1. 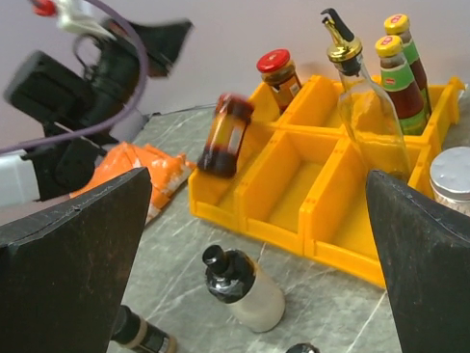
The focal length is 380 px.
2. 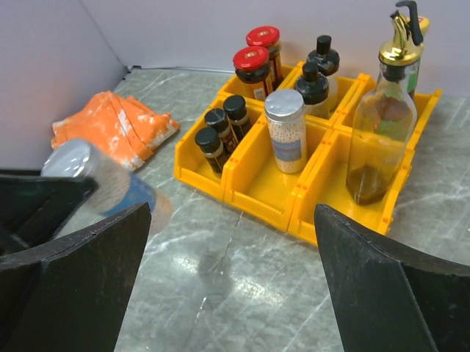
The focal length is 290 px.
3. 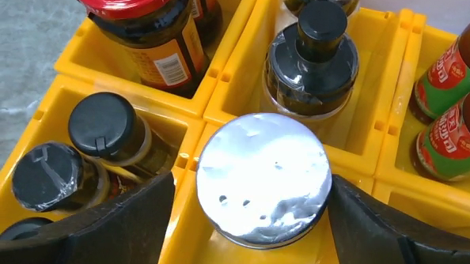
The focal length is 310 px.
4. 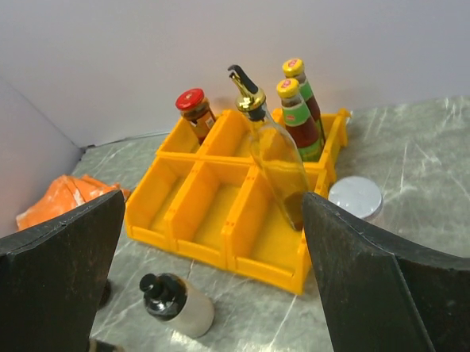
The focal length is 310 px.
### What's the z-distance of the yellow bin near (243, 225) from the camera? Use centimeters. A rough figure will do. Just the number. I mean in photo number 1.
57

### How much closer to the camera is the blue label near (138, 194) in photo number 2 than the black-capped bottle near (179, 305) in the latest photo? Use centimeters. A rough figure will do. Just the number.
8

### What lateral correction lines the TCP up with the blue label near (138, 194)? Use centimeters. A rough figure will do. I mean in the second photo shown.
left by 11

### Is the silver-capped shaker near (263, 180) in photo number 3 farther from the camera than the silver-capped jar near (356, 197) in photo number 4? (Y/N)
N

